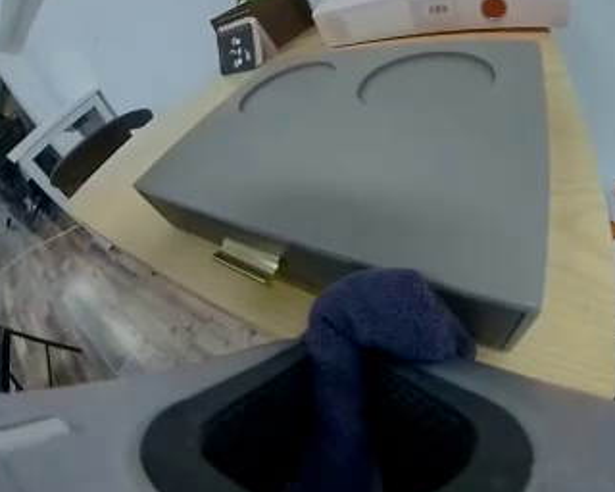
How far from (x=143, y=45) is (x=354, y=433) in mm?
1290

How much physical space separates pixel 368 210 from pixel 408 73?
0.112 metres

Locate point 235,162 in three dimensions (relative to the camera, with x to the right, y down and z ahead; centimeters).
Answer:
(-4.2, -4.7, 16.0)

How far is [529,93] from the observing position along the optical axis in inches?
4.03

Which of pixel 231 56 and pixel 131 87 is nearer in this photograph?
pixel 231 56

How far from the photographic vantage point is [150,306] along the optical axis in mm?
1367

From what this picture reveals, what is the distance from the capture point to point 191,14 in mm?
676

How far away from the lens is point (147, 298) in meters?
1.408

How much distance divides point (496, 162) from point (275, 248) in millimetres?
96

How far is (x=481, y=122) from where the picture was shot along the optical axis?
0.105 m

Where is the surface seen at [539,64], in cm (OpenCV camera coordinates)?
(12.9, -9.9, 11.1)

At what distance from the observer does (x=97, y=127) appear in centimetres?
149.9

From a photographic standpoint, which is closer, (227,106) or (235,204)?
(235,204)

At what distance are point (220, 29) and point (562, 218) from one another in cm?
57.4

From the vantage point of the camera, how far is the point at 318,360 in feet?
0.325

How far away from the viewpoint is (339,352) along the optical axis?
9.7 centimetres

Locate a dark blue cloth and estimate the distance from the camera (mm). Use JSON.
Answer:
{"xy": [348, 396], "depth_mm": 96}

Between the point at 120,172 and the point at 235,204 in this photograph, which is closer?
the point at 235,204
